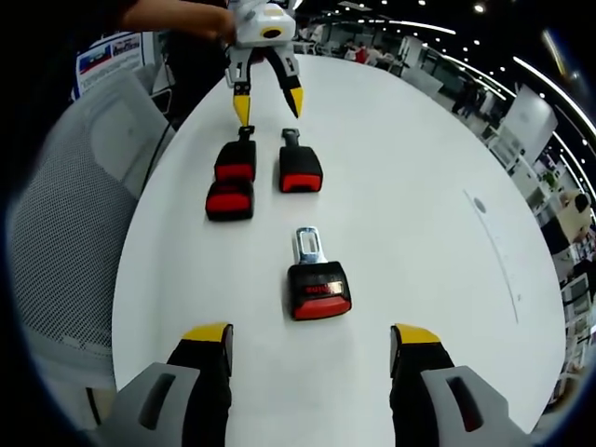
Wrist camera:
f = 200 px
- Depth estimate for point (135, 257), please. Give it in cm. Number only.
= 17
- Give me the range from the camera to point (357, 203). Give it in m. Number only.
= 0.24
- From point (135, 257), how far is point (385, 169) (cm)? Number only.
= 37
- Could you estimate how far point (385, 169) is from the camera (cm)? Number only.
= 29
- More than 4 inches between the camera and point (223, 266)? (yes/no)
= Yes
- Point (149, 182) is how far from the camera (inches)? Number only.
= 9
